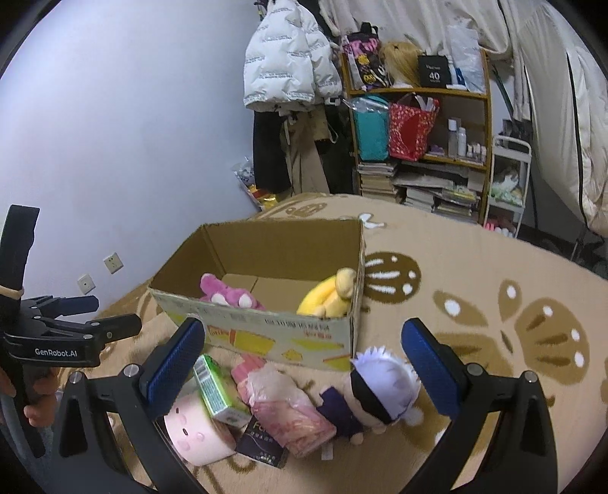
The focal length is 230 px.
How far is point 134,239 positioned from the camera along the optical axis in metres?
0.974

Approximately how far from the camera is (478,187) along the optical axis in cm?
85.5

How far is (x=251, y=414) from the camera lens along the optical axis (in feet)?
0.643

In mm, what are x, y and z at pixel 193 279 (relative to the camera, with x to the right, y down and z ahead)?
(-166, 42, 326)

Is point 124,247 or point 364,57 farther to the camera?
point 124,247

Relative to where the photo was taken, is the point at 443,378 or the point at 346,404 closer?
the point at 443,378

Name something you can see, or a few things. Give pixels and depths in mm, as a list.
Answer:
- purple-haired doll (374, 388): 173 mm

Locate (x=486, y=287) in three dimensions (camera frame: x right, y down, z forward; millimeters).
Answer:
(285, 54, 278)

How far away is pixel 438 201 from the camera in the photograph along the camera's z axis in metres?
1.021

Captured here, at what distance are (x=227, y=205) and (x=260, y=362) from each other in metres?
1.230

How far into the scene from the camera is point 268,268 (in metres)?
0.365

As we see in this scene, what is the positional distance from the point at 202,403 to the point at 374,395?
162 mm

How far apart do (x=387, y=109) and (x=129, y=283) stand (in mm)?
1550

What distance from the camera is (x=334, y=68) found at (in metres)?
0.824

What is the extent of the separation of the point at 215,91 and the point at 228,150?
37.3cm

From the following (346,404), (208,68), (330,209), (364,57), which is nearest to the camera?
(346,404)

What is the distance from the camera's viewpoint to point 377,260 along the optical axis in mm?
372

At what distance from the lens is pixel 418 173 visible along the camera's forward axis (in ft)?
3.394
